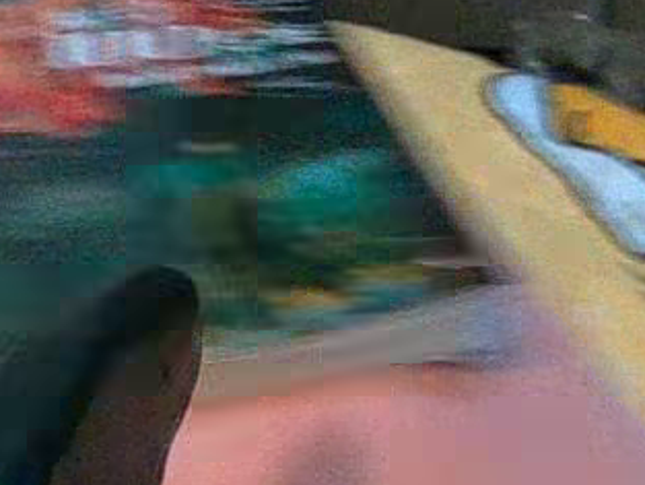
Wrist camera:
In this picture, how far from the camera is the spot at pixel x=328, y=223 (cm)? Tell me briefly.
20.2cm.
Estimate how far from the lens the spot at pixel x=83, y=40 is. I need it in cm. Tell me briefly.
Approximately 27.6cm.
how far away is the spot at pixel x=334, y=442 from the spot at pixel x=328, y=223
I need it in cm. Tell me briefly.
Roughly 5.9cm in a straight line.
